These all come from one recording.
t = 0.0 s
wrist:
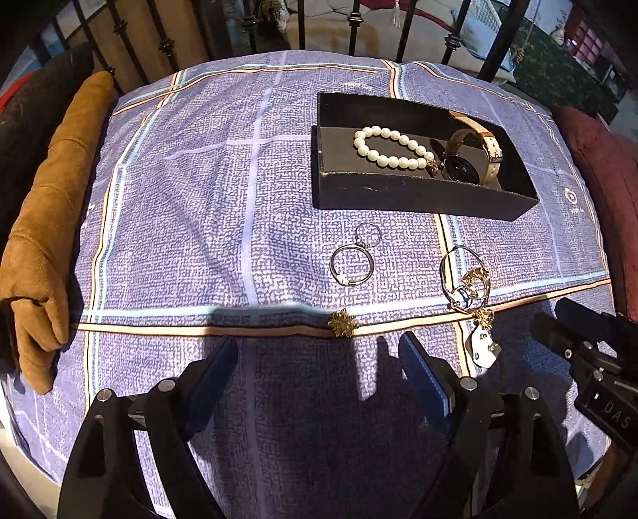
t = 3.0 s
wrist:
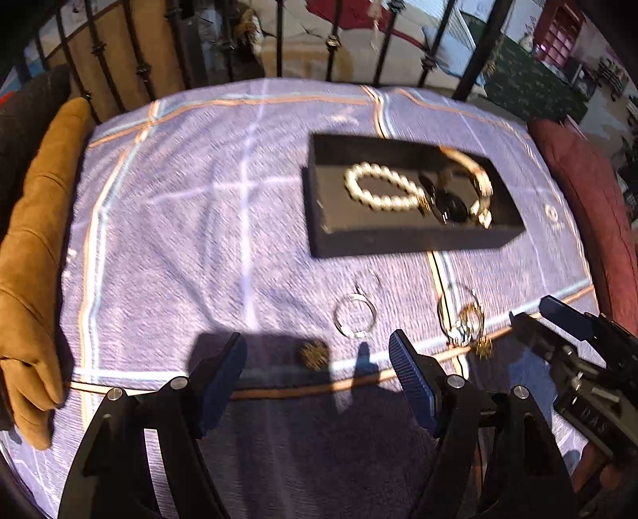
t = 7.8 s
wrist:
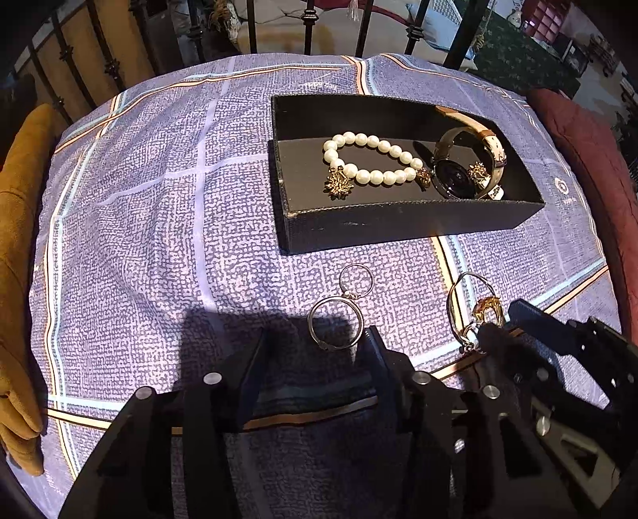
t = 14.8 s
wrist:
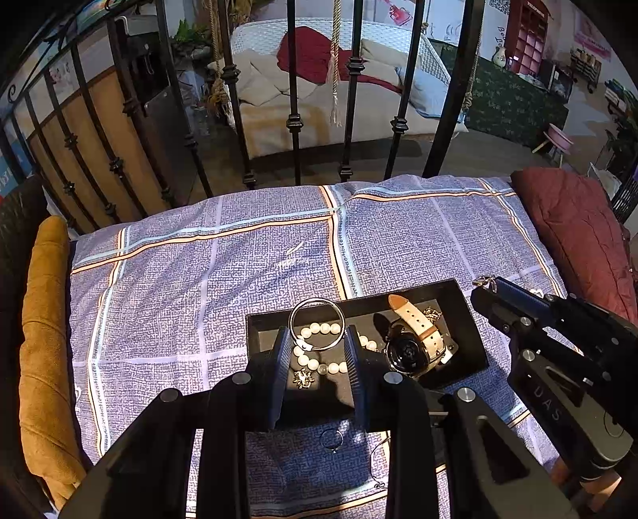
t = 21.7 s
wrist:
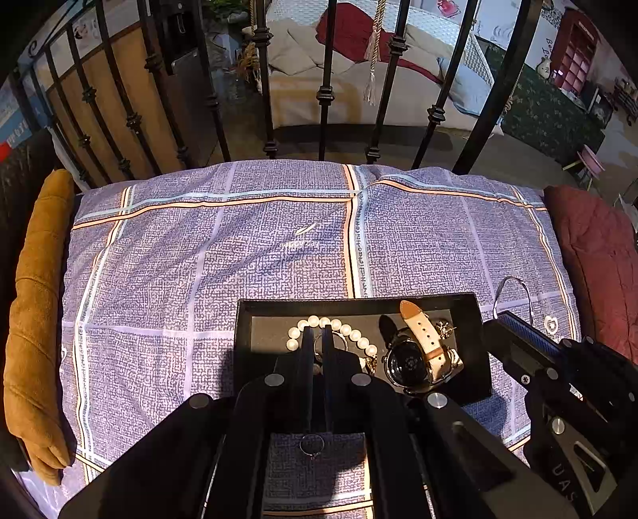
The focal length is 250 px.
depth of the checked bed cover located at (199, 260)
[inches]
8.7 inches.
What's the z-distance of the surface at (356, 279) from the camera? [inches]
9.0 inches.
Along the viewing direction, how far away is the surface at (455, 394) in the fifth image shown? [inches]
7.0 inches.
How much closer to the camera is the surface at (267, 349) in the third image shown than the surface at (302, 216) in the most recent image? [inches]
5.7 inches.
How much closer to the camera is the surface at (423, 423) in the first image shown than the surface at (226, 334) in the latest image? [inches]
2.7 inches.
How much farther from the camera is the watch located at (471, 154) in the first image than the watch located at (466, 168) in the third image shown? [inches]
1.1 inches.
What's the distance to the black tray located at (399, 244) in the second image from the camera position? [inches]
6.7 inches.
